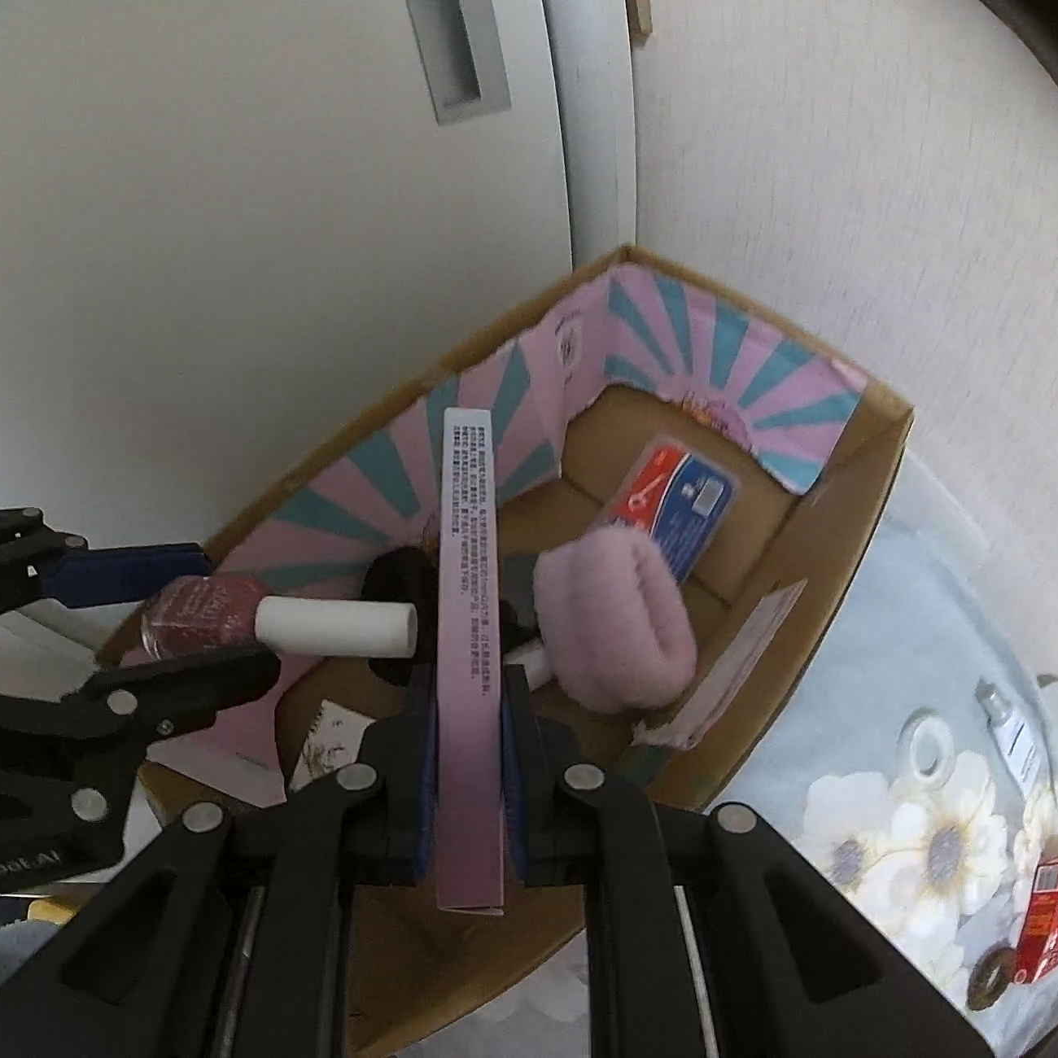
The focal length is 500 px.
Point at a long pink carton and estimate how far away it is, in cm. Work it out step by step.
Location: (469, 652)
Endpoints: (437, 661), (500, 661)
Span in the image = 500 - 437 = 63 px
True span ≈ 1.3 cm
Distance from the camera = focal length * true span / span in the image = 500 * 1.3 / 63 = 10.3 cm
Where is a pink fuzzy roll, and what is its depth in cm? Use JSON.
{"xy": [615, 626], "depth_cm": 16.3}
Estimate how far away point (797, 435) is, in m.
0.203
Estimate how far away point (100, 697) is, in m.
0.076
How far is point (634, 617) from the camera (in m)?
0.163
